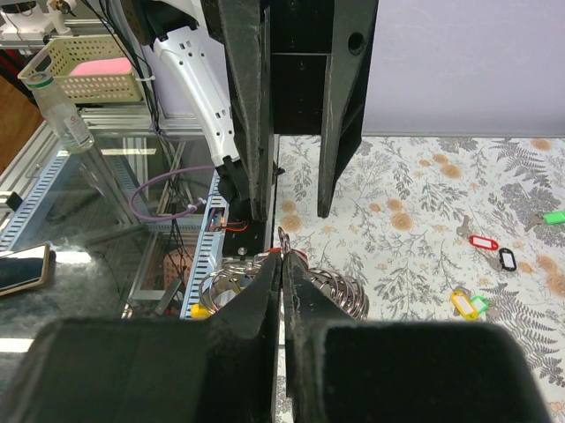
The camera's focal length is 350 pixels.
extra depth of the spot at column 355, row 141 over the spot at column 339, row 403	0.166 m
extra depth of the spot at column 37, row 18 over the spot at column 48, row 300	0.541 m
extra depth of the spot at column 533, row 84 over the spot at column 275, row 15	0.575 m
